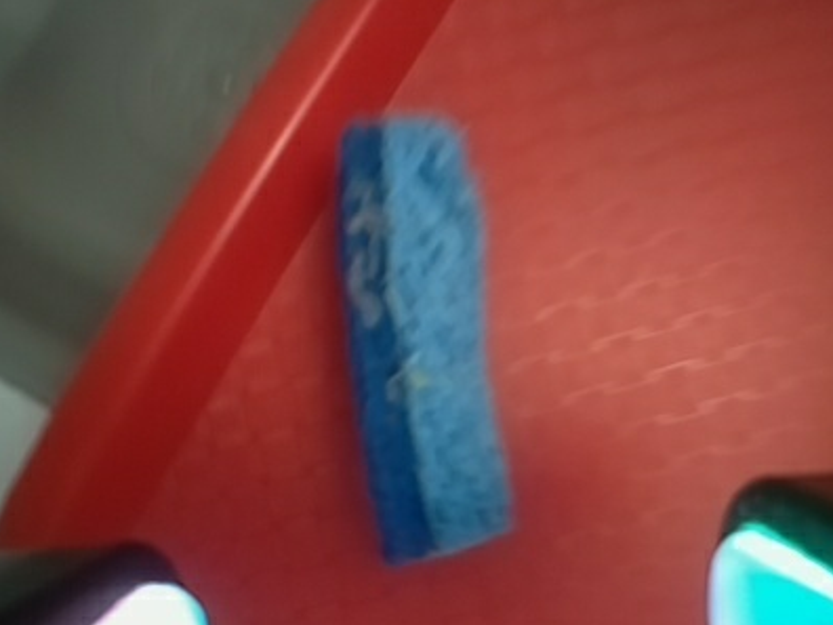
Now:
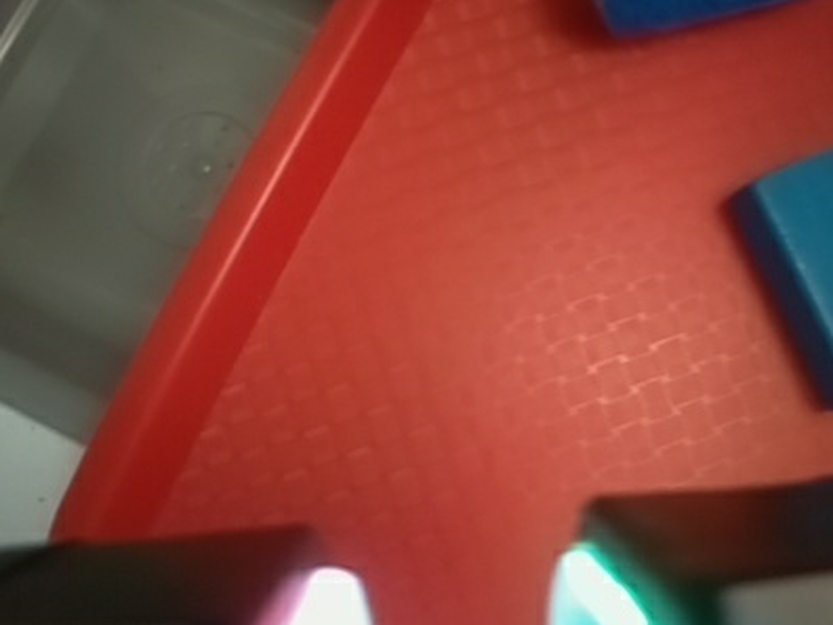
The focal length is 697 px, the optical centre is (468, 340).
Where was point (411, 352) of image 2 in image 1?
[494, 315]
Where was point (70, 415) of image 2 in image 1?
[36, 369]
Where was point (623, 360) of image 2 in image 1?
[772, 345]
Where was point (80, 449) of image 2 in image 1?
[48, 417]
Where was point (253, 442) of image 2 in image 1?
[277, 423]
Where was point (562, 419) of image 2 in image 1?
[690, 417]
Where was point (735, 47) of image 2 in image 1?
out of view
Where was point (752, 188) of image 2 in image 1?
out of view
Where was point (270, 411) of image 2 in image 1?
[302, 382]
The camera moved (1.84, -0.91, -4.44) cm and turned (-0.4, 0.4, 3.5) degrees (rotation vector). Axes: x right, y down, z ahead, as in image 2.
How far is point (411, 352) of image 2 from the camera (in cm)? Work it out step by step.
Match in image 1: (494, 315)
Lens distortion: small
Without the rotation = (494, 315) rotated by (0.4, -0.4, -3.5) degrees = (487, 309)
Parallax in x = 487 − 411 = 76 px
Pixels from centre = 487 − 468 = 19 px
Depth = (focal length × move right − pixels from centre × move ahead) ÷ parallax = (697 × 1.84 − 19 × (-4.44)) ÷ 76 = (1282.48 − (-84.36)) ÷ 76 = 1366.84 ÷ 76 = 18.0 cm
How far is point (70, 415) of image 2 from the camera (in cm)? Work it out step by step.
Match in image 1: (36, 369)
Lens distortion: too large to triangulate
Depth by eye ≈ 17.7 cm
